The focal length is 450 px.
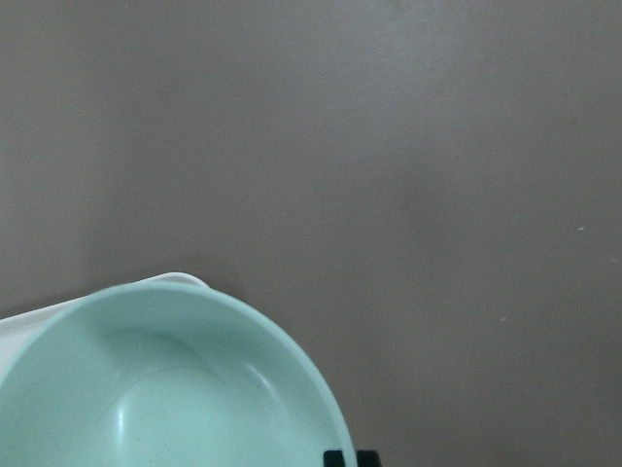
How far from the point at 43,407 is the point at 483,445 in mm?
253

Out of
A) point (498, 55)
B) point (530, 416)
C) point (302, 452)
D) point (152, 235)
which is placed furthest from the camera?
point (152, 235)

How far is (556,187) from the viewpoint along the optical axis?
29.3cm

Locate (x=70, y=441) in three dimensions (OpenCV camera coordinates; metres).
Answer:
(-0.105, 0.091, 0.195)

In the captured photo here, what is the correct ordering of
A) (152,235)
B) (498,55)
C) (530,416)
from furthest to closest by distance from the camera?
(152,235), (498,55), (530,416)

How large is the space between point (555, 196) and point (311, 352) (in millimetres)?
193

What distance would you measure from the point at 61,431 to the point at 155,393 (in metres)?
0.040

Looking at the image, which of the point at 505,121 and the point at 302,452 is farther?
the point at 505,121

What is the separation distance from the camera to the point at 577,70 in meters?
0.296

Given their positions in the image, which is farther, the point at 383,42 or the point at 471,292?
the point at 383,42

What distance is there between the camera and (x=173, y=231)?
338 millimetres

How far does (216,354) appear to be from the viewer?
0.692ft

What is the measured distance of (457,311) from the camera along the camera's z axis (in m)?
0.298

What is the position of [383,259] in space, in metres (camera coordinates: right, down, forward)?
(0.049, 0.019, 0.309)

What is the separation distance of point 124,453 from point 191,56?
0.276 meters

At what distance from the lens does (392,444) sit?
0.299 m

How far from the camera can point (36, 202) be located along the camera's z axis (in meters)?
0.360

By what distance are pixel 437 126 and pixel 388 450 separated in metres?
0.221

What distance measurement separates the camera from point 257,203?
328 mm

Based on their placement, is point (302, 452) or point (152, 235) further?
point (152, 235)

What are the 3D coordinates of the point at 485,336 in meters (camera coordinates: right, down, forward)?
(0.113, 0.068, 0.294)

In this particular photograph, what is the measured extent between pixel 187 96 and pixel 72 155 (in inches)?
4.14

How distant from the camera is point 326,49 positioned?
328 millimetres
